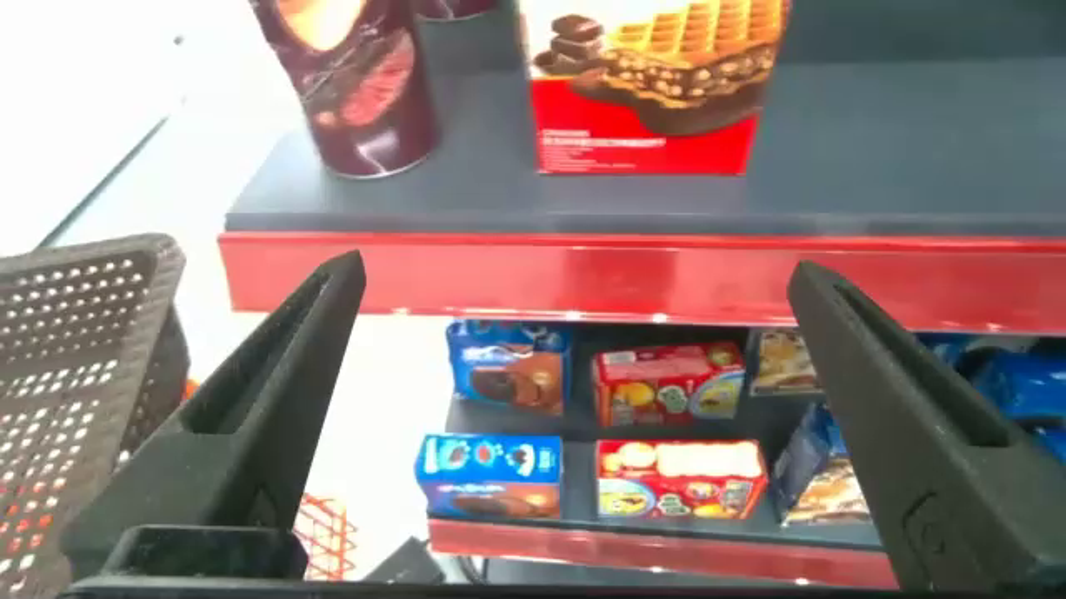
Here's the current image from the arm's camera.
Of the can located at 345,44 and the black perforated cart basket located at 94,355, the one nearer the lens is the can.
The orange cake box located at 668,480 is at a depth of 49.5 centimeters.
